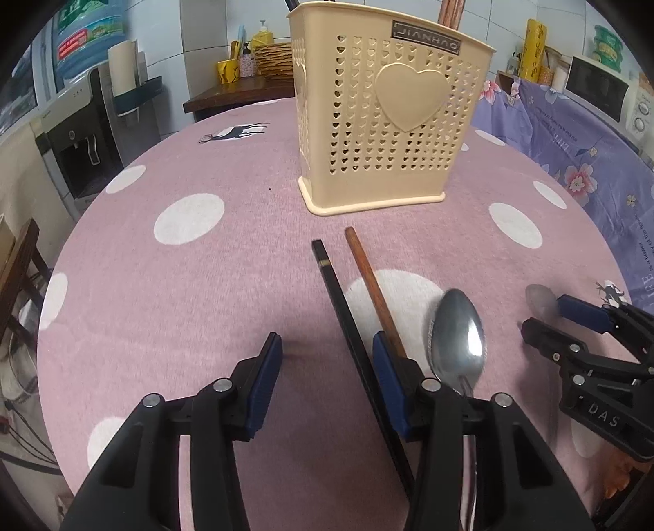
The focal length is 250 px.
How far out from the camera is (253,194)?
209mm

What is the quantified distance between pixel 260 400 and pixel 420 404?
0.06 metres

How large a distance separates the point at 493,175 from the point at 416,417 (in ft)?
1.09

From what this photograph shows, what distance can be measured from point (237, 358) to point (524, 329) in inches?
7.04

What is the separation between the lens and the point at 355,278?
0.15 meters

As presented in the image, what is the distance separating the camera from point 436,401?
0.07 metres

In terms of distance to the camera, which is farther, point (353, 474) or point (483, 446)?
point (353, 474)

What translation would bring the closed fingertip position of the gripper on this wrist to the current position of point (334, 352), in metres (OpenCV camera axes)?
(0.004, 0.006, -0.005)

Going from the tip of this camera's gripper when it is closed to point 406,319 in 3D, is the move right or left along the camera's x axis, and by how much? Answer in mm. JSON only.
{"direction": "right", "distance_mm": 45}

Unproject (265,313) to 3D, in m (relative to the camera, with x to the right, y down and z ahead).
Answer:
(-0.036, 0.023, 0.139)

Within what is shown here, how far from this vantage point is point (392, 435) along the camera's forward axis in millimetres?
98

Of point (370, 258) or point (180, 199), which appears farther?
point (180, 199)

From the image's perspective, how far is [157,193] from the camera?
0.22 metres

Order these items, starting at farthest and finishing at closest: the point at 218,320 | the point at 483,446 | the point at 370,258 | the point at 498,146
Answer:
the point at 498,146 > the point at 370,258 > the point at 218,320 > the point at 483,446

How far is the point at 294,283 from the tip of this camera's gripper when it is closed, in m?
0.04

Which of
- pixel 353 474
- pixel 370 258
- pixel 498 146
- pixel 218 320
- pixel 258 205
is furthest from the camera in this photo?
pixel 498 146

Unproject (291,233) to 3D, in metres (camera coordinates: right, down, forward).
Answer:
(-0.026, -0.030, 0.179)

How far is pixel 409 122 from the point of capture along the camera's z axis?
14.1 centimetres

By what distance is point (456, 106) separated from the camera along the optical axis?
136 mm

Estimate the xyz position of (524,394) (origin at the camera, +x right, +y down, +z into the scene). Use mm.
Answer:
(120, 74, 104)

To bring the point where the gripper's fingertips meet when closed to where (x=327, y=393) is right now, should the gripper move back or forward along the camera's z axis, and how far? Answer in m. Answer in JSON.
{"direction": "back", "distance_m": 0.018}

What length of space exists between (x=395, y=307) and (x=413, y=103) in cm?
13.2

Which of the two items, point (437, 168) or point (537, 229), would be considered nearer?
point (437, 168)

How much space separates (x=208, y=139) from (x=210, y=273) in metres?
0.27

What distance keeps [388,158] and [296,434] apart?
182mm

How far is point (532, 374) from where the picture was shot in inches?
4.38

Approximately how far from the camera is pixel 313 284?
15.2 cm
